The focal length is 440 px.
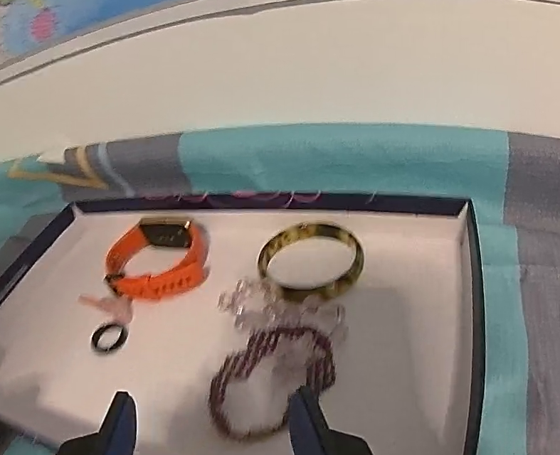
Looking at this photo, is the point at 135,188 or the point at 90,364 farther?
the point at 135,188

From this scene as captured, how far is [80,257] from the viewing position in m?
0.306

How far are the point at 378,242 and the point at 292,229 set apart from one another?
5.4 centimetres

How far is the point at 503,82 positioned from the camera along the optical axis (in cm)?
26.0

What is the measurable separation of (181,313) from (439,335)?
143 millimetres

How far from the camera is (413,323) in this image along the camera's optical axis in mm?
210

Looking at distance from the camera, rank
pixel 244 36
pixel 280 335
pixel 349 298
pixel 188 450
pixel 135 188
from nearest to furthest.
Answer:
pixel 188 450 < pixel 280 335 < pixel 349 298 < pixel 244 36 < pixel 135 188

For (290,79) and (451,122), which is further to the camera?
(290,79)

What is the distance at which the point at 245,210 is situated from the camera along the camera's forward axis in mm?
287

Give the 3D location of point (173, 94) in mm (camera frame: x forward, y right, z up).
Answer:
(348, -86, 114)

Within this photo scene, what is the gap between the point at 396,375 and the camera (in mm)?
188

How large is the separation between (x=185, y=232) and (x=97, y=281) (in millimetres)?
73

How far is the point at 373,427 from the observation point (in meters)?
0.169

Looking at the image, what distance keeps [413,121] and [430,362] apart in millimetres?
178

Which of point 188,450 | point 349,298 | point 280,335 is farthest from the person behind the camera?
point 349,298

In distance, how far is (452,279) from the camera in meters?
0.228

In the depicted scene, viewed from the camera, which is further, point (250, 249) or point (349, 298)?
point (250, 249)

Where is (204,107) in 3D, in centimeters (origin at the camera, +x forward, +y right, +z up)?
(34.8, -5.9, 10.0)

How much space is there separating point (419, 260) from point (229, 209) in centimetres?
12.7

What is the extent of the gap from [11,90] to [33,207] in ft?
0.451

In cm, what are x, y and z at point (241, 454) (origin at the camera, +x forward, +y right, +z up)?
(16.8, -1.4, -9.7)

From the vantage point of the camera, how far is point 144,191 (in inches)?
15.51

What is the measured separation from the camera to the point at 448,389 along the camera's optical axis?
176mm
